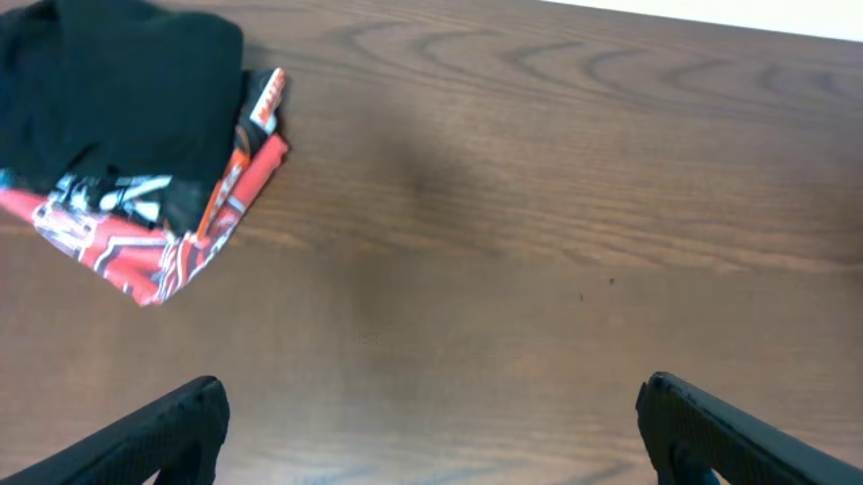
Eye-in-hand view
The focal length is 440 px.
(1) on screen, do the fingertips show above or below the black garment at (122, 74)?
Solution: Below
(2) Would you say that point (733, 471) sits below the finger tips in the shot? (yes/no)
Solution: Yes
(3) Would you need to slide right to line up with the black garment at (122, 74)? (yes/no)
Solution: No
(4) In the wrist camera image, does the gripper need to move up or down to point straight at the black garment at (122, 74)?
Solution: Up
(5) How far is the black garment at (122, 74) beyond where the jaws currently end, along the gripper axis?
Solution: Approximately 268 mm
